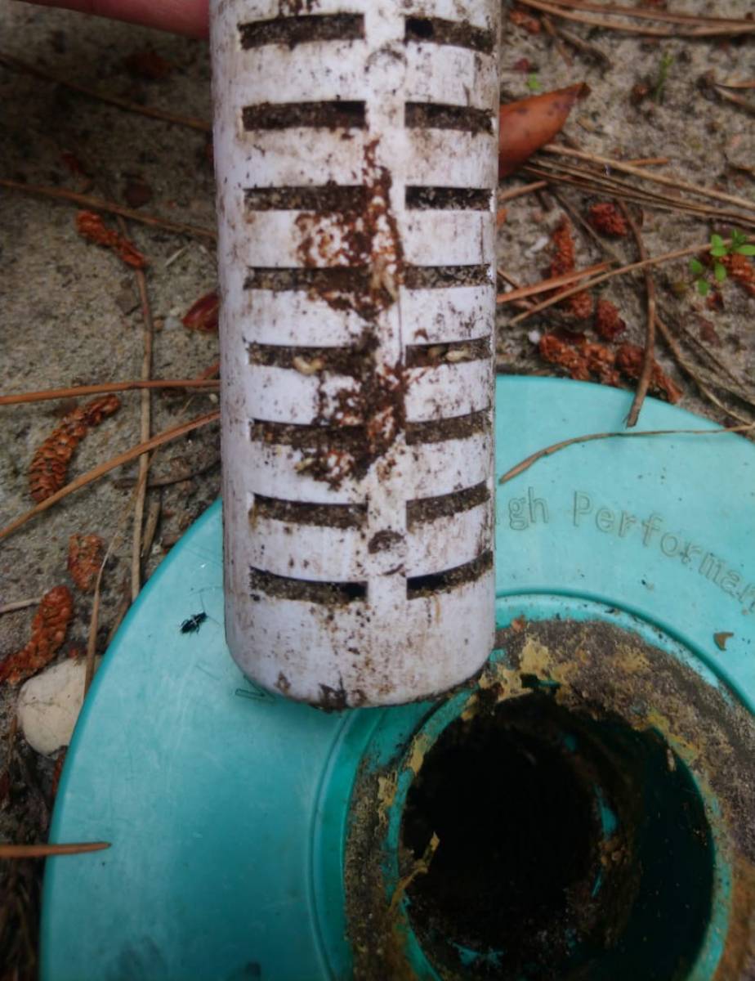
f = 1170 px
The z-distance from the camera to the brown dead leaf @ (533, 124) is 9 inches.
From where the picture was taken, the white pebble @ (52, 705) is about 8 inches away.
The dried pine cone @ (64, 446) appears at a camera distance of 9 inches.
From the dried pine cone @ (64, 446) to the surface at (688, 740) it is 5 inches.
